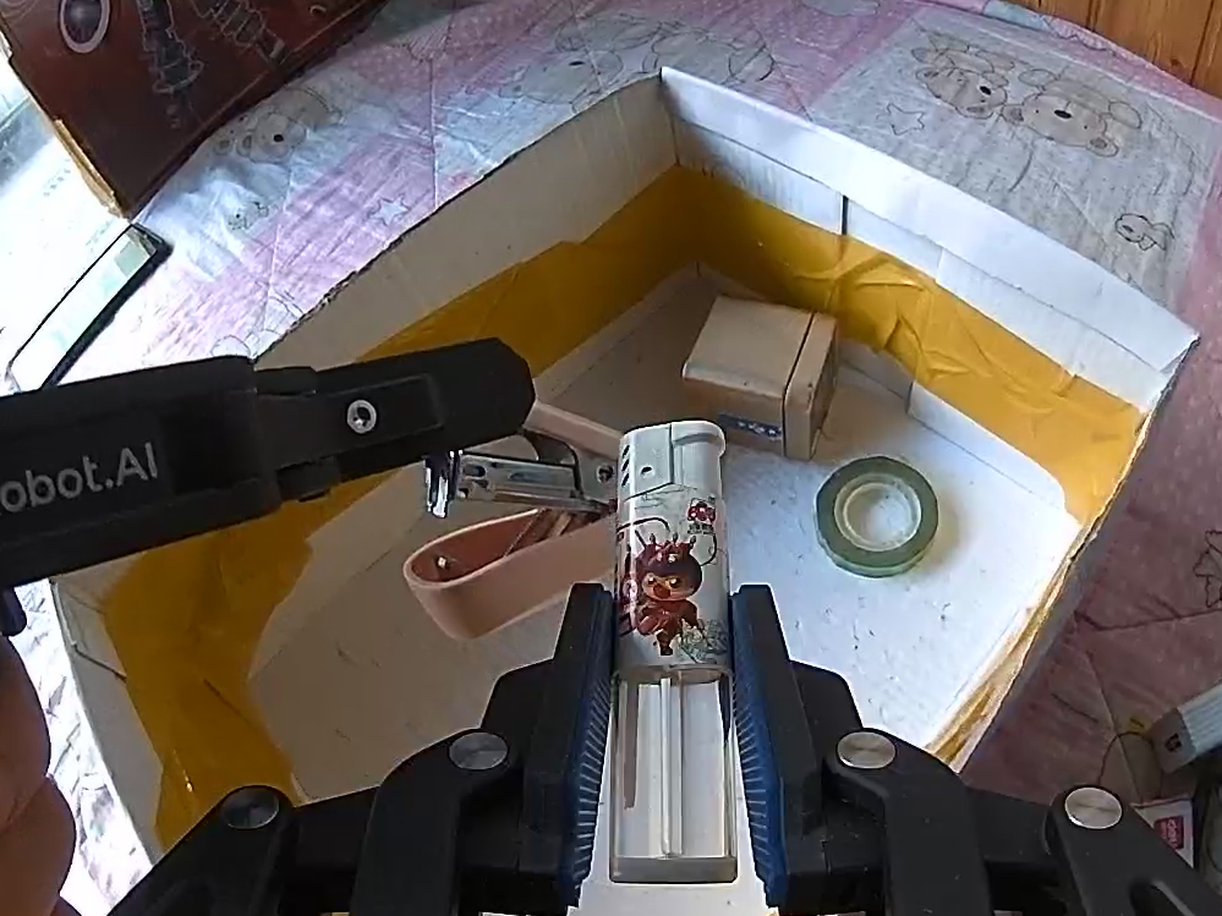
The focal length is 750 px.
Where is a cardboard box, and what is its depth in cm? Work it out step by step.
Pixel: (760, 363)
Opposite edges: (692, 353), (829, 392)
Apparent size = √((829 − 692)² + (392 − 353)²) = 142 px
Real size ≈ 5.4 cm
Depth = focal length × real size / apparent size = 750 × 5.4 / 142 = 28.5 cm
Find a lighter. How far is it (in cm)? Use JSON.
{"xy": [670, 629], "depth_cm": 11.2}
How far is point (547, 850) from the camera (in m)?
0.067
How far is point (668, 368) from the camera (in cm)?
34.4
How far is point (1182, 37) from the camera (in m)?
0.407
